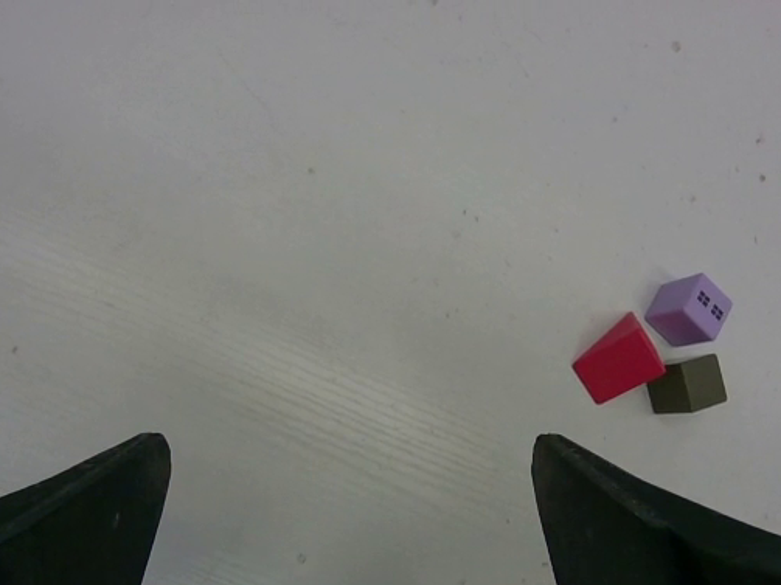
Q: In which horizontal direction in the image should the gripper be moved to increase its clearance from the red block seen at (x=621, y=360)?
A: left
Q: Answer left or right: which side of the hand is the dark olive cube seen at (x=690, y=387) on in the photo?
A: right
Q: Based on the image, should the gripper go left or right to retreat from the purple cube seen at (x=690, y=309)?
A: left
